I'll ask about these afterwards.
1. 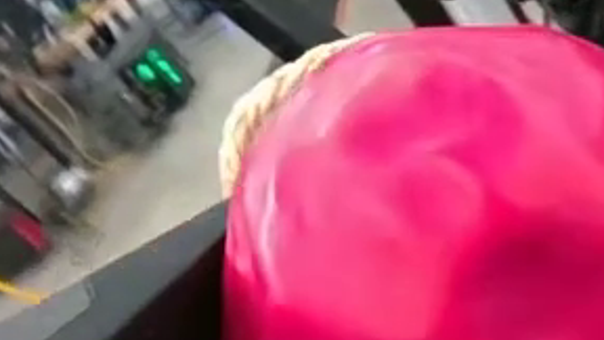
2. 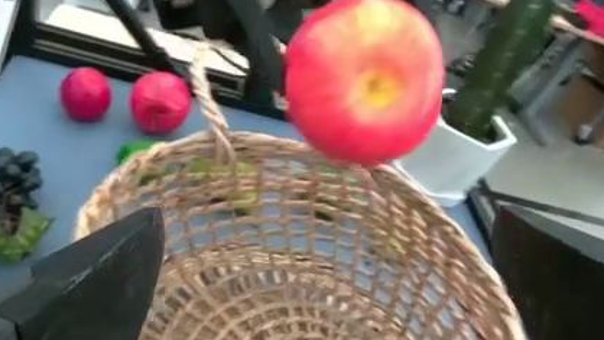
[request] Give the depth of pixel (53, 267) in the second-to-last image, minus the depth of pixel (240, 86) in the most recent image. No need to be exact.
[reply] 356 cm
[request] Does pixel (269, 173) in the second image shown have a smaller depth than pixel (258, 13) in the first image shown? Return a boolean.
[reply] true
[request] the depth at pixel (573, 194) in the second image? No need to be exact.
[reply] around 271 cm
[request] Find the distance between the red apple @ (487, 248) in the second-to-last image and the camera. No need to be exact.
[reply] around 7 cm
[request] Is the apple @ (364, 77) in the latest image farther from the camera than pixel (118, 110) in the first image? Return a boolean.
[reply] false
